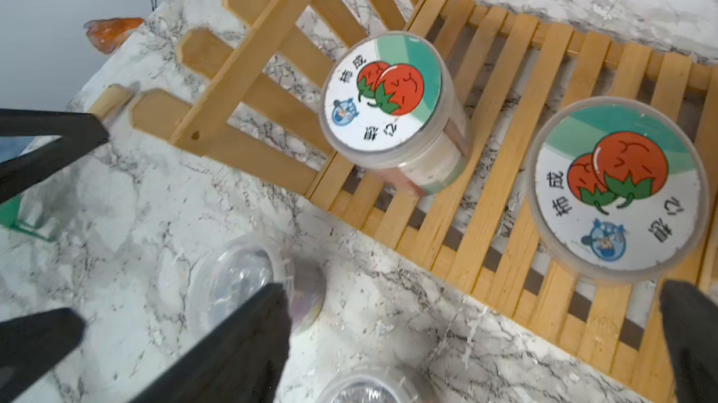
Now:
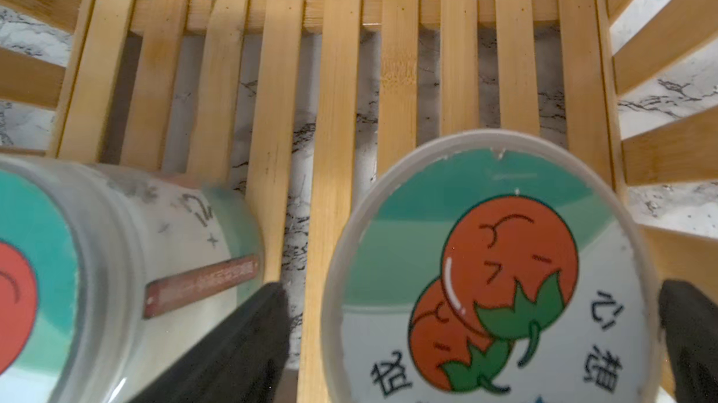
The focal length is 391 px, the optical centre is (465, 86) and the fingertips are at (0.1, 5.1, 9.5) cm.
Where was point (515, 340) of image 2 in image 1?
[619, 196]
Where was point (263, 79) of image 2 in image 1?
[498, 64]
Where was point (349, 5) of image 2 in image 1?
[562, 36]
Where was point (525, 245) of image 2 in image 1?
[640, 159]
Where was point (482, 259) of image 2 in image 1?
[616, 155]
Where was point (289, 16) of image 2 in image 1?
[525, 32]
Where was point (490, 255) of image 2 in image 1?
[620, 156]
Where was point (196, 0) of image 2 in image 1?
[478, 8]
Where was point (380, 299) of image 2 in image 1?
[560, 148]
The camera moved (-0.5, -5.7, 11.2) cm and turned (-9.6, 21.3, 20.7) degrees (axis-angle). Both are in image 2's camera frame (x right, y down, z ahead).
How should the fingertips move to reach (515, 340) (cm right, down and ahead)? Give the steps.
Same point in image 1: (619, 196)
Lens distortion: small
With the camera's turn undone = (619, 196) rotated by (9.6, -21.3, -20.7) degrees = (482, 92)
Disparity in y = 92 - 340 = -248 px
Pixels from centre = 92 - 86 = 6 px
Depth = (focal length × move down - pixels from centre × move ahead) / disparity = (391 × (-5.7) - 6 × 11.2) / (-248) = (-2228.7 - 67.2) / (-248) = -2295.9 / (-248) = 9.3 cm
Right of the camera ≈ 1.2 cm
Down from the camera ≈ 5.6 cm
From the fingertips = (right, down, depth) - fingertips = (1.2, 5.6, 9.3) - (0.1, 5.1, 9.5) = (1.1, 0.5, -0.2) cm
Between the fingers? yes
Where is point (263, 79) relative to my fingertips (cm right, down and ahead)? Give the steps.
Same point in image 1: (498, 64)
Lens distortion: small
With the camera's turn undone = (498, 64) rotated by (9.6, -21.3, -20.7) degrees = (328, 12)
Disparity in y = 12 - 79 = -67 px
Pixels from centre = 12 - 86 = -74 px
Depth = (focal length × move down - pixels from centre × move ahead) / disparity = (391 × (-5.7) - (-74) × 11.2) / (-67) = (-2228.7 - (-828.8)) / (-67) = -1399.9 / (-67) = 20.9 cm
Right of the camera = (x - centre x) × depth / focal length = (263 - 465) × 20.9 / 391 = -10.8 cm
Down from the camera = (y - centre y) × depth / focal length = (79 - 86) × 20.9 / 391 = -0.4 cm
From the fingertips = (right, down, depth) - fingertips = (-10.8, -0.4, 20.9) - (0.1, 5.1, 9.5) = (-10.9, -5.5, 11.4) cm
Between the fingers? no
